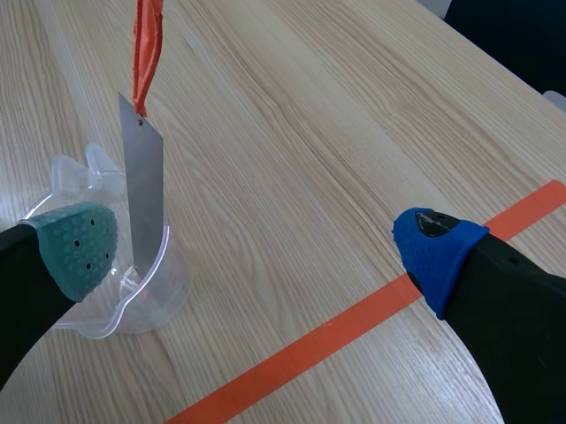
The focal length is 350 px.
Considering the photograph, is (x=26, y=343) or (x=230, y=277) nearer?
(x=26, y=343)

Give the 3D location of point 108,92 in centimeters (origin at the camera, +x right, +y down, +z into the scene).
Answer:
(-19.9, -13.0, 37.8)

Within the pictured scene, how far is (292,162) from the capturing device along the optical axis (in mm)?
316

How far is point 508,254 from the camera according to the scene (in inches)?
3.11

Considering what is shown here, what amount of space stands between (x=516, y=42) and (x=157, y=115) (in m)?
0.46

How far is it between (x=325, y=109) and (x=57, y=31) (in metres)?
0.37

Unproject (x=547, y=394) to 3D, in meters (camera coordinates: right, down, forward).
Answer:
(0.049, 0.035, 0.064)

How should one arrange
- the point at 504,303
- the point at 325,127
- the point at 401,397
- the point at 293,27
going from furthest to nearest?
the point at 293,27 → the point at 325,127 → the point at 401,397 → the point at 504,303

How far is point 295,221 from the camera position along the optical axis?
0.947ft

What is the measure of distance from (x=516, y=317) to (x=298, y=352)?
19.1cm

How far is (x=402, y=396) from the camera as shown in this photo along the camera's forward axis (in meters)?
0.22

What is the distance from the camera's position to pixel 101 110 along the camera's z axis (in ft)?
1.20

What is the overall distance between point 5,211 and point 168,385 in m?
0.23

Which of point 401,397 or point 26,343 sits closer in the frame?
point 26,343

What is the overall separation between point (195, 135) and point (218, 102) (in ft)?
0.16

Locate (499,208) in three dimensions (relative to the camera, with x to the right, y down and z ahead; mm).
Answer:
(171, -1, 279)

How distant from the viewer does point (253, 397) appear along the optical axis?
0.755ft

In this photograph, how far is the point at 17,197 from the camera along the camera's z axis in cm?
32.1

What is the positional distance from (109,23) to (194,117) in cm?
21.3

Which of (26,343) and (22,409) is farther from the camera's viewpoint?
(22,409)

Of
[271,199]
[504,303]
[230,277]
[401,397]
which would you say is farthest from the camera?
[271,199]

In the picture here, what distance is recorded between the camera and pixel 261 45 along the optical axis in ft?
1.29

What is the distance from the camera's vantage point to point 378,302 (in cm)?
25.2
